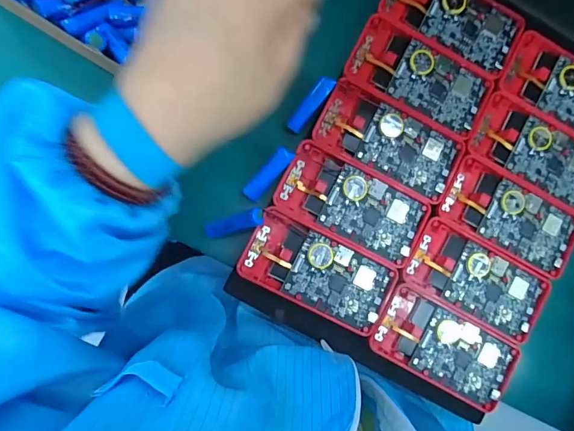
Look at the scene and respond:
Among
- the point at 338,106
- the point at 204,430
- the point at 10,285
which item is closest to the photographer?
the point at 204,430

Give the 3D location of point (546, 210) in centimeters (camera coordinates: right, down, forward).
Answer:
(22.8, -0.4, 34.1)

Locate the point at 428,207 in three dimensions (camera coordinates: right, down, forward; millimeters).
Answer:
(120, -6, 332)

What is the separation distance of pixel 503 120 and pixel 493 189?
0.208 feet

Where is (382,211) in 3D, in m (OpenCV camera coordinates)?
(0.081, -0.003, 0.333)

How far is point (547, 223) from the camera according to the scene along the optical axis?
339 mm

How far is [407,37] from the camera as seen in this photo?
349mm

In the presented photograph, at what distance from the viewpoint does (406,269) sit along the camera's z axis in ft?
1.082

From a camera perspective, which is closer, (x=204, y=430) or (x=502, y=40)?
(x=204, y=430)

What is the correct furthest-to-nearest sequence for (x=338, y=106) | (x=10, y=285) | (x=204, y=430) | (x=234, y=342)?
(x=338, y=106)
(x=234, y=342)
(x=10, y=285)
(x=204, y=430)

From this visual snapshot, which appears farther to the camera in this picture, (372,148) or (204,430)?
(372,148)

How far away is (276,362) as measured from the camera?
24.6 centimetres

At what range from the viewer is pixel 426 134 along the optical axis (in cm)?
34.2

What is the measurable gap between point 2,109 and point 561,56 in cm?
42.1

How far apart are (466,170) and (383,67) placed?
0.371 ft

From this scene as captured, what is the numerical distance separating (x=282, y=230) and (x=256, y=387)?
14.1 cm

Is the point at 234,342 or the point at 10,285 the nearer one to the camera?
the point at 10,285

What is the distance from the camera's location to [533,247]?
0.337 m

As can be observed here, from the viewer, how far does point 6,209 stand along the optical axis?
0.663 ft

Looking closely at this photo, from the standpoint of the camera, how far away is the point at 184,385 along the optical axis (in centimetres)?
20.3

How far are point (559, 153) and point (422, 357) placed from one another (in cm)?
21.7

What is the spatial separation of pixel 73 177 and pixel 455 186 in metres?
0.286

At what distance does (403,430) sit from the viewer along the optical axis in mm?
219
